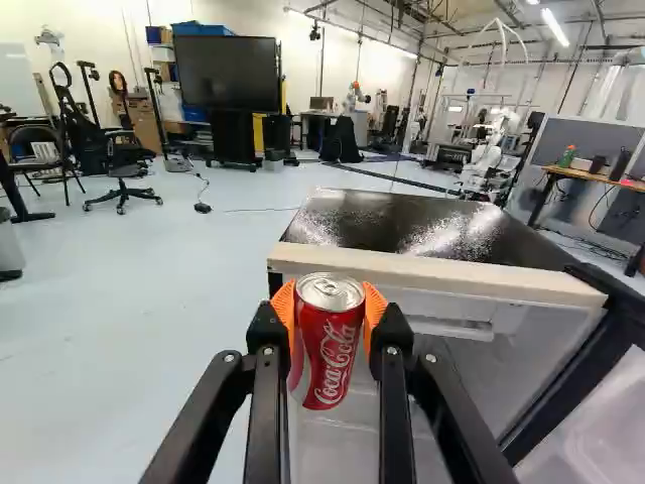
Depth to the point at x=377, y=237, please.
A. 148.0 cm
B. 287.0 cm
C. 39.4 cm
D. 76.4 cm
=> C
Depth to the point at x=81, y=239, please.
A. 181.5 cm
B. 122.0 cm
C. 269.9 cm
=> A
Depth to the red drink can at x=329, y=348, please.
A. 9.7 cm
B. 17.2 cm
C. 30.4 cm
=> B
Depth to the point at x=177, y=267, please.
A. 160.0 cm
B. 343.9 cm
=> A
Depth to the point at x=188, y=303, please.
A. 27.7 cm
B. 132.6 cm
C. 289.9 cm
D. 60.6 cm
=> B
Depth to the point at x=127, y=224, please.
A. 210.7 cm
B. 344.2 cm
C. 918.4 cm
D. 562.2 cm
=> A
